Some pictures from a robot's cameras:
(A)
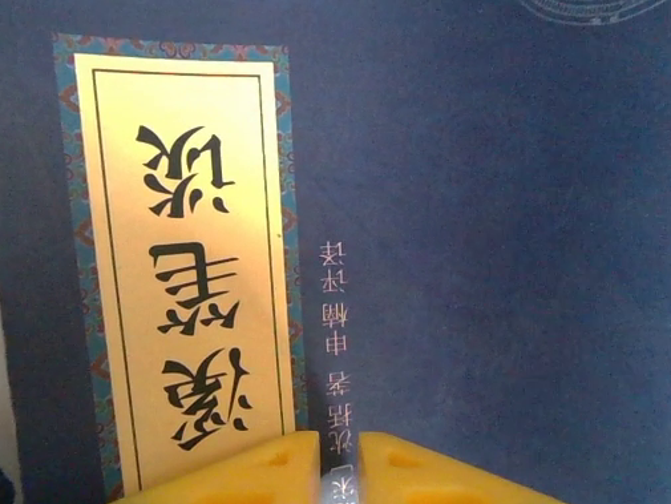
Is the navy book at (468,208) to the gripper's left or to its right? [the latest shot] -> right
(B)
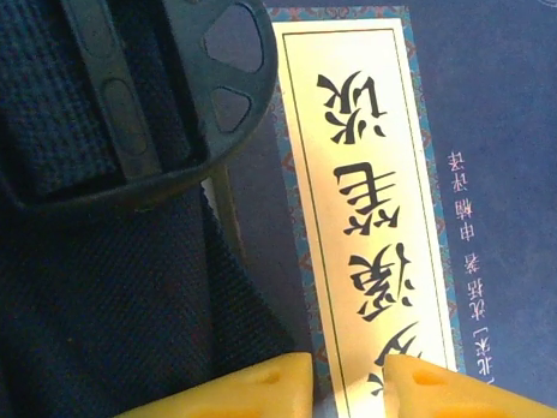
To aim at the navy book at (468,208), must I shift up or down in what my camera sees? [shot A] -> up
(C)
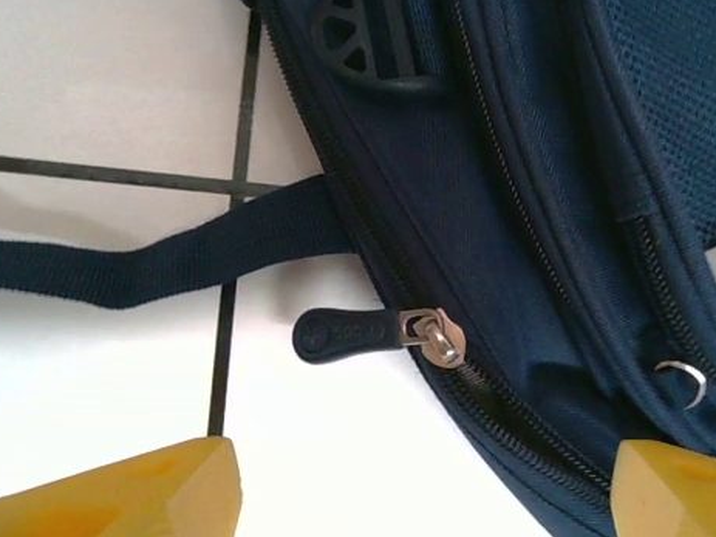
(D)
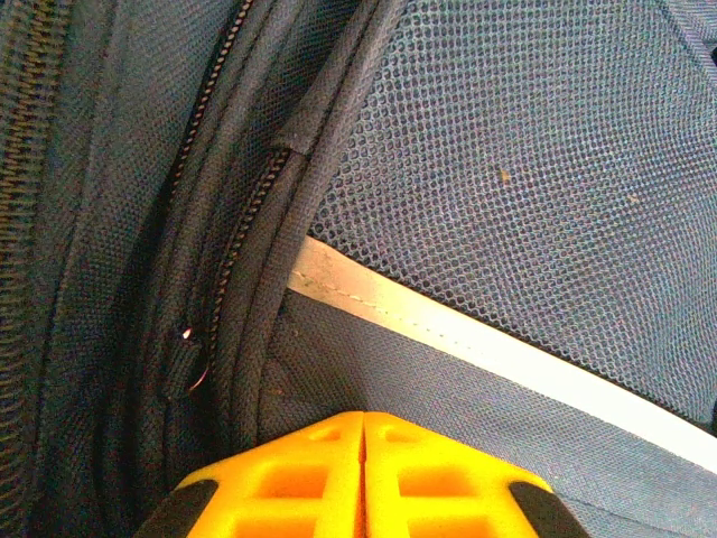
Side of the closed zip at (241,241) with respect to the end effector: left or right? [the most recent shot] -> left
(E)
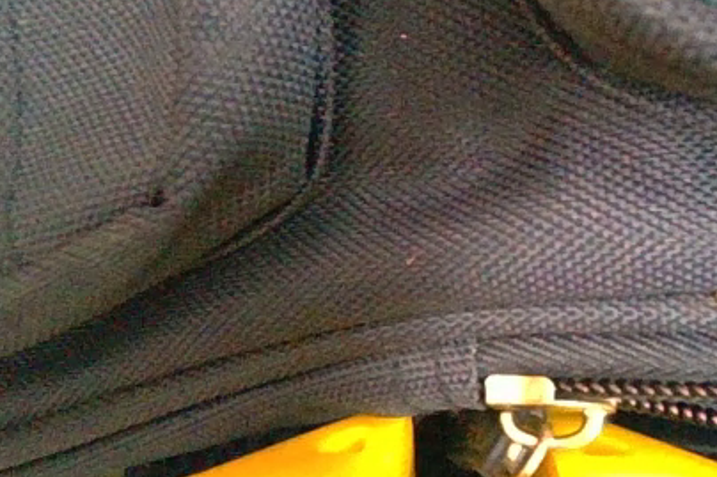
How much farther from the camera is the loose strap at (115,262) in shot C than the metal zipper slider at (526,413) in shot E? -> 70 mm
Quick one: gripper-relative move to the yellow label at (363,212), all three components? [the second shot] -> 3 mm right, 26 mm up and 21 mm forward
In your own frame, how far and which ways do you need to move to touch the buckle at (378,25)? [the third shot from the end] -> 11 mm left, 56 mm up and 72 mm forward
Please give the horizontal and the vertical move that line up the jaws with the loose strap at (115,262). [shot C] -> 75 mm left and 3 mm up
